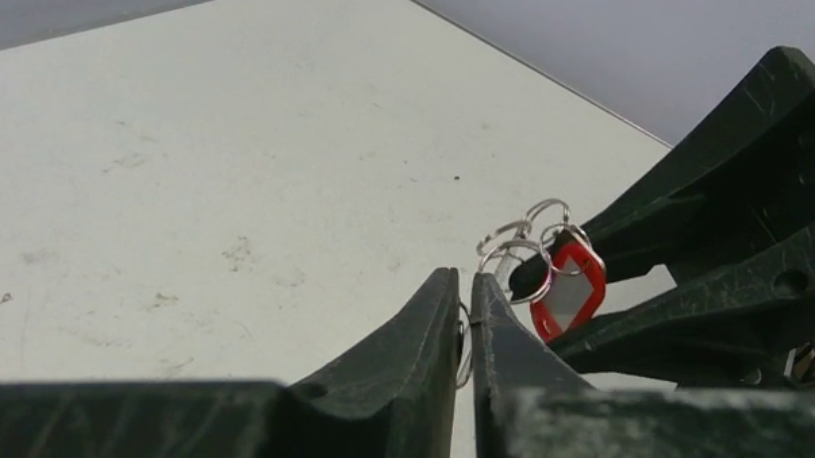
Q1. State whether the red tag seen at x=562, y=310 appears left or right of the gripper.
A) left
B) right
A1. B

Q2. Project the fingertip-to-red tag seen at x=562, y=310 vector onto the approach axis: how long is it? A rough figure will do.
A2. 0.02 meters

